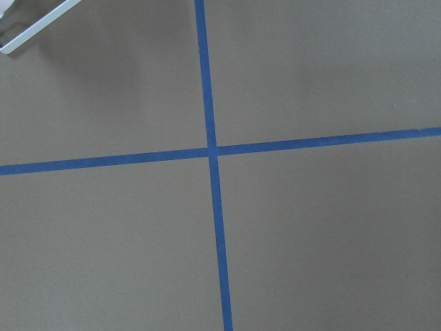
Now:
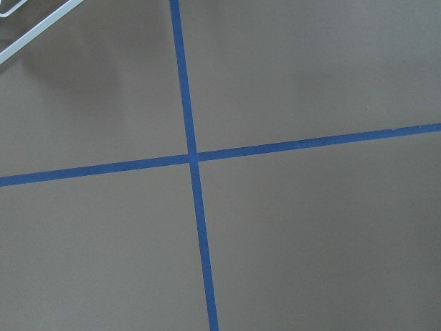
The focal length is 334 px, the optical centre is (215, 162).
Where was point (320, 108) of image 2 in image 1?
[345, 104]
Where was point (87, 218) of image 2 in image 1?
[102, 210]
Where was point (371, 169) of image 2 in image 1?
[395, 170]
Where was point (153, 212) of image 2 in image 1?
[170, 205]
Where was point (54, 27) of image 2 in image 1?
[73, 11]
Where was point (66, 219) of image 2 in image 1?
[81, 210]
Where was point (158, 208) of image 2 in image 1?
[175, 202]
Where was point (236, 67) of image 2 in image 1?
[261, 59]
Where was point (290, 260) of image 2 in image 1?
[307, 259]
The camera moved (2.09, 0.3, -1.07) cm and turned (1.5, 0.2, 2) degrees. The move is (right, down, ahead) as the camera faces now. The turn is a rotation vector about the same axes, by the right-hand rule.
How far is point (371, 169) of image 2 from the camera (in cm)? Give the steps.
Match in image 1: (395, 170)
Lens distortion: small
With the camera's turn undone = (395, 170) rotated by (-1.5, -0.2, -2) degrees = (394, 172)
Parallax in x = 394 − 371 = 23 px
Pixels from centre = 394 − 215 = 179 px
Depth = (focal length × move right − pixels from centre × move ahead) / parallax = (334 × 2.09 − 179 × (-1.07)) / 23 = (698.06 − (-191.53)) / 23 = 889.59 / 23 = 38.7 cm
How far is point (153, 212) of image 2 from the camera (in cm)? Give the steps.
Match in image 1: (170, 205)
Lens distortion: small
With the camera's turn undone = (170, 205) rotated by (-1.5, -0.2, -2) degrees = (170, 216)
Parallax in x = 170 − 153 = 17 px
Pixels from centre = 170 − 215 = -45 px
Depth = (focal length × move right − pixels from centre × move ahead) / parallax = (334 × 2.09 − (-45) × (-1.07)) / 17 = (698.06 − 48.15) / 17 = 649.91 / 17 = 38.2 cm
